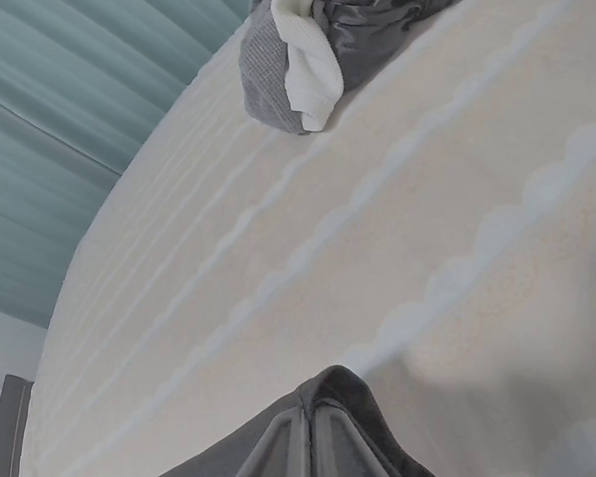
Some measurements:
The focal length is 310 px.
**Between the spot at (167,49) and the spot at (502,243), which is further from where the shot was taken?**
Out of the spot at (502,243) and the spot at (167,49), the one further from the camera is the spot at (167,49).

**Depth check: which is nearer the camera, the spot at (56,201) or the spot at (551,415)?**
Between the spot at (56,201) and the spot at (551,415), the one closer to the camera is the spot at (551,415).

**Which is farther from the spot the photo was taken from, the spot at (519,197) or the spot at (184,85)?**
Ranking the spot at (519,197) and the spot at (184,85) by depth, the farther comes out as the spot at (184,85).

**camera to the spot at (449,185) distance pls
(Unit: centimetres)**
The distance between the camera and the spot at (449,185) comes out to 13.6 cm.

